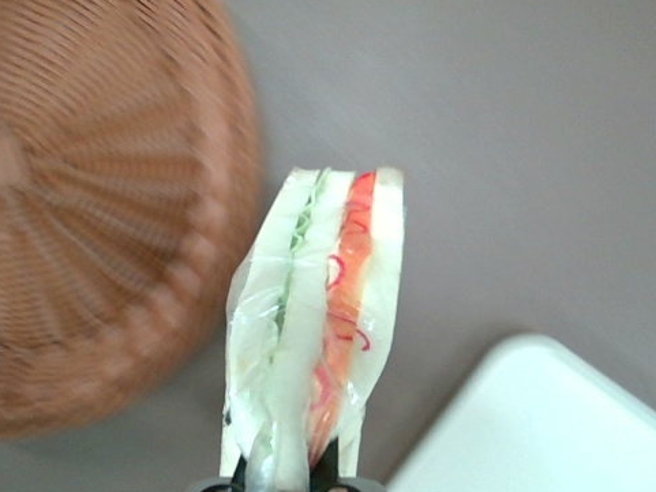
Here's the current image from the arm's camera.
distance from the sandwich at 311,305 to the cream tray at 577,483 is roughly 0.289 meters
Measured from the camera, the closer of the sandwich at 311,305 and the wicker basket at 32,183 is the sandwich.
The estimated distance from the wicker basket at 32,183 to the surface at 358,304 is 0.231 meters.
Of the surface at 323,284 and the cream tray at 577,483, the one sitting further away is the cream tray at 577,483.
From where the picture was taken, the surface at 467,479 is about 0.337 meters away.
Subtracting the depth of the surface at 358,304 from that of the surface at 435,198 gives 0.162 meters.
